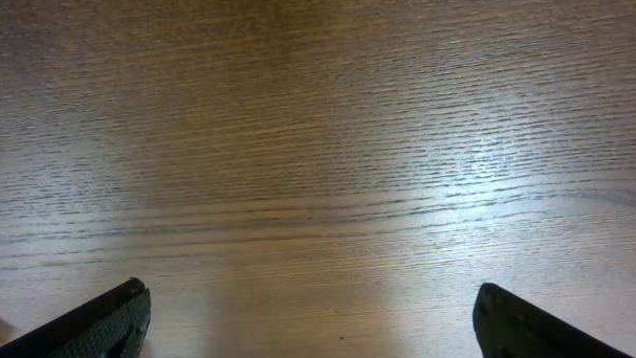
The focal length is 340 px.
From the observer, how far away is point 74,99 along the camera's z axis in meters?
0.141

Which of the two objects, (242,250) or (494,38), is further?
(242,250)

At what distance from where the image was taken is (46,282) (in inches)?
8.04

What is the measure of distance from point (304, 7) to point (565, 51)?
105mm

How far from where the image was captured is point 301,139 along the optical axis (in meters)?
0.154

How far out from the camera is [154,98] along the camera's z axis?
142mm

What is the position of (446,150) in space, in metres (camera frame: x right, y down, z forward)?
(0.060, -0.013, 0.159)

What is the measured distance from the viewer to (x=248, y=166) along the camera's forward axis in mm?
161

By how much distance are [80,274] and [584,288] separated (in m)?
0.312

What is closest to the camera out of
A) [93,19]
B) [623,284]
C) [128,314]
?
[128,314]

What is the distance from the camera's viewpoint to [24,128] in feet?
0.485

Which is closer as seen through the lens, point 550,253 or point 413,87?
point 413,87

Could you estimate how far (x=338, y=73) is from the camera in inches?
5.43

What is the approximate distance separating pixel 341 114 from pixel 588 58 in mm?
101

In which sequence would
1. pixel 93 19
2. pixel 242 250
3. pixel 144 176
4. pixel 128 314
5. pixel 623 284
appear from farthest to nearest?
1. pixel 623 284
2. pixel 242 250
3. pixel 144 176
4. pixel 93 19
5. pixel 128 314

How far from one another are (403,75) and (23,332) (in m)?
0.298

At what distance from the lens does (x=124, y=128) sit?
0.489 feet

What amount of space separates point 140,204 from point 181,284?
6.2 centimetres

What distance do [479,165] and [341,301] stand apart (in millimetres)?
119

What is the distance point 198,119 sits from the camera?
147mm

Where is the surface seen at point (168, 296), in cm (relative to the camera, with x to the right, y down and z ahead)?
(-9.5, 7.5, 21.4)

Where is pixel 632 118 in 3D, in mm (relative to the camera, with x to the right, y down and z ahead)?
(139, -27, 152)

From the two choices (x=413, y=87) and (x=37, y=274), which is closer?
(x=413, y=87)
